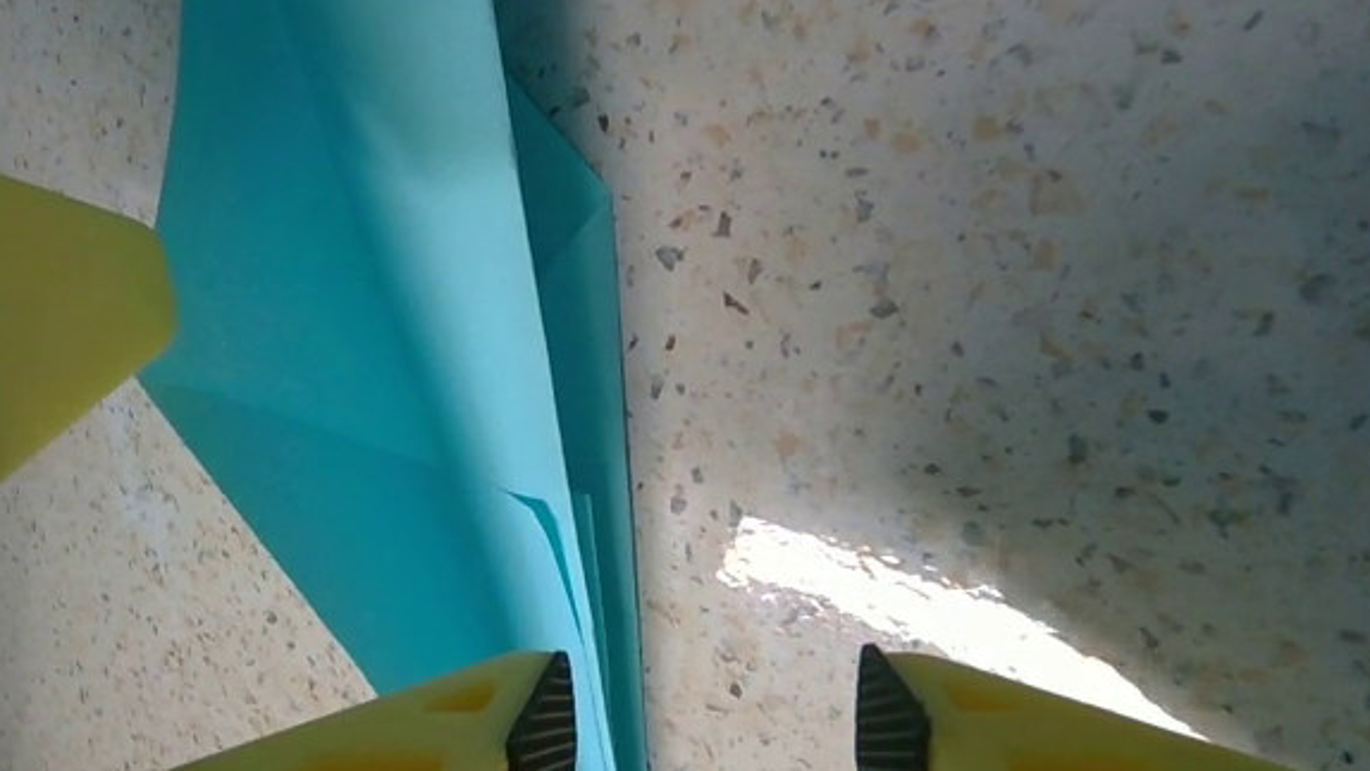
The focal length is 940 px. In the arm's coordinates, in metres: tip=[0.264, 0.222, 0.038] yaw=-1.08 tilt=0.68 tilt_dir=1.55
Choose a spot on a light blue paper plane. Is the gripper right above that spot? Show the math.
Light blue paper plane: at (390, 375)
Going straight down, the gripper lands at: (856, 595)
Error right in the picture ≈ -0.090 m
Error up in the picture ≈ 0.020 m
Picture right, in the arm's axes = (cos(yaw), sin(yaw)) = (cos(-1.08), sin(-1.08)) = (0.471, -0.882)
Picture up, in the arm's axes = (-sin(yaw), cos(yaw)) = (0.882, 0.471)
Move = error right × picture right + error up × picture up = -0.090 × (0.471, -0.882) + 0.020 × (0.882, 0.471) = (-0.025, 0.089) m
New position = tip + move = (0.264, 0.222) + (-0.025, 0.089) = (0.239, 0.311) m
Length of the move = √((-0.025)² + 0.089²) = 0.092 m
Lined up (within 0.02 m)? 0.092 ≥ 0.02, so no
